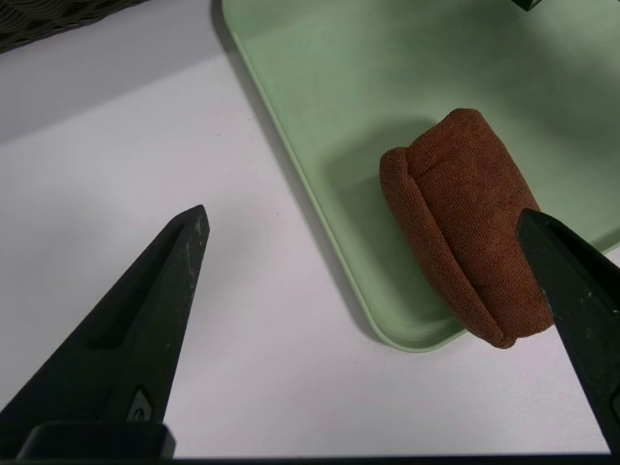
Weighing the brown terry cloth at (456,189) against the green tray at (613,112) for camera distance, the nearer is the brown terry cloth.
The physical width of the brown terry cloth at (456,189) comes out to seven centimetres.
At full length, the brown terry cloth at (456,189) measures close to twelve centimetres.
